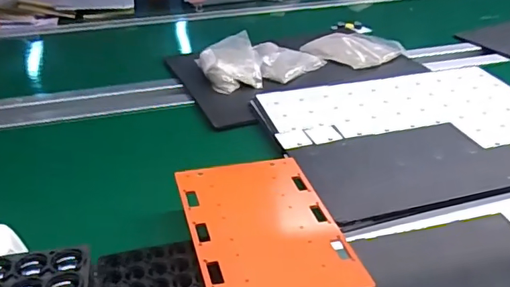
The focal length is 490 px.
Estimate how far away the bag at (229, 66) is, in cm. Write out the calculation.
Endpoints: (232, 35), (258, 88)
True span ≈ 12.2 cm
Apparent span = sqrt((258 - 232)^2 + (88 - 35)^2) = 59 px
Depth = focal length * true span / apparent span = 490 * 12.2 / 59 = 101.3 cm
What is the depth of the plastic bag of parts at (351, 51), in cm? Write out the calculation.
Endpoints: (306, 43), (394, 58)
True span ≈ 20.1 cm
Apparent span = sqrt((394 - 306)^2 + (58 - 43)^2) = 89 px
Depth = focal length * true span / apparent span = 490 * 20.1 / 89 = 110.7 cm
